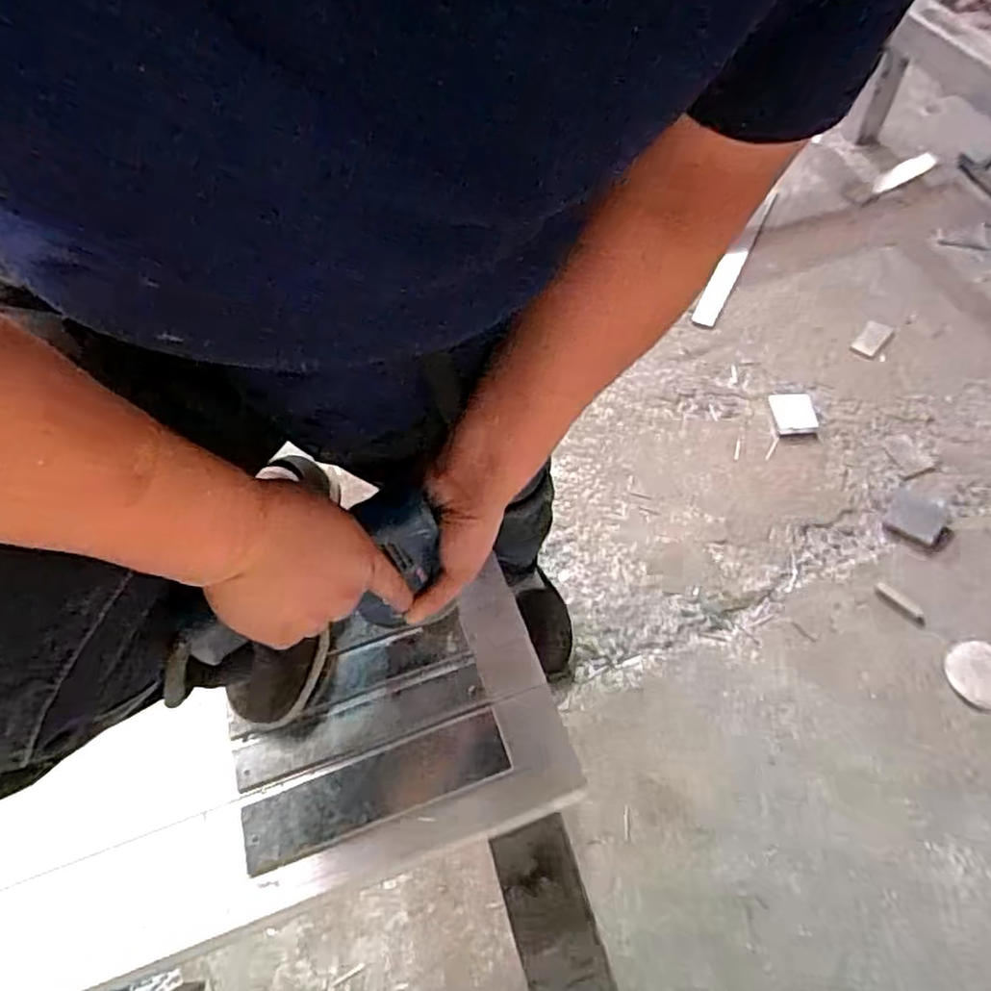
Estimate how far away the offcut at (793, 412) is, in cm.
141.0
